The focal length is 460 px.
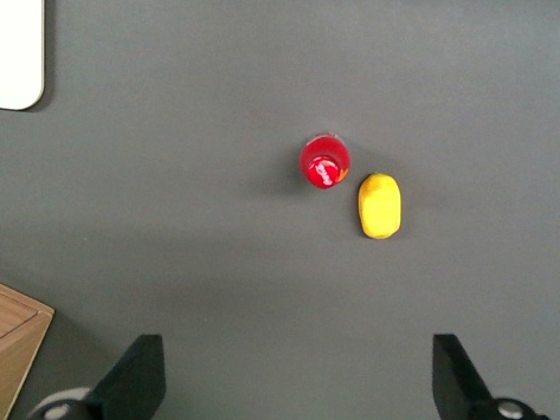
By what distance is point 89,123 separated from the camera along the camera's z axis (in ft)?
1.919

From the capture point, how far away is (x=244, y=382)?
0.646 meters

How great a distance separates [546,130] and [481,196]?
0.374 ft

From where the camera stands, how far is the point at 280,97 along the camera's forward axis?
1.822 ft

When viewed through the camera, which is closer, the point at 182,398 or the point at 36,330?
the point at 36,330

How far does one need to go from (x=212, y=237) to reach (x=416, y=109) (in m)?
0.304

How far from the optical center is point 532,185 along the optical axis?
549mm

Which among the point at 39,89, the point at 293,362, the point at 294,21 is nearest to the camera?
the point at 294,21

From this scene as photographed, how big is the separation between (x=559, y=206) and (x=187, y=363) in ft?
1.756

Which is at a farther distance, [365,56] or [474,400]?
[365,56]

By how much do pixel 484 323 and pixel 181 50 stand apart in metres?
0.525

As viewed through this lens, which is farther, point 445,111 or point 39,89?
point 39,89

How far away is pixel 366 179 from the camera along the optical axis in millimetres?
548

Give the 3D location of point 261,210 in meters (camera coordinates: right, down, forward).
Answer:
(-0.023, -0.001, 0.589)

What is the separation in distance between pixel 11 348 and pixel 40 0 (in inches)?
16.18

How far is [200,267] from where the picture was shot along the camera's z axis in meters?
0.614

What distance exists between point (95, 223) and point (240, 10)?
0.327m

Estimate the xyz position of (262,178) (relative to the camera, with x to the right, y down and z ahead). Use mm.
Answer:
(-21, -41, 580)

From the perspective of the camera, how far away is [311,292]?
608 millimetres

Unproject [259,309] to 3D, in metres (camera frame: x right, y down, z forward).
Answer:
(-0.025, 0.132, 0.620)

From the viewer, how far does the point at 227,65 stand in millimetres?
553

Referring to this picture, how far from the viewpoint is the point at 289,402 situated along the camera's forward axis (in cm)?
64.6

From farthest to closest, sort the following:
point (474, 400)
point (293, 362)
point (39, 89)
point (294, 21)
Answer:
point (293, 362) > point (39, 89) > point (294, 21) > point (474, 400)
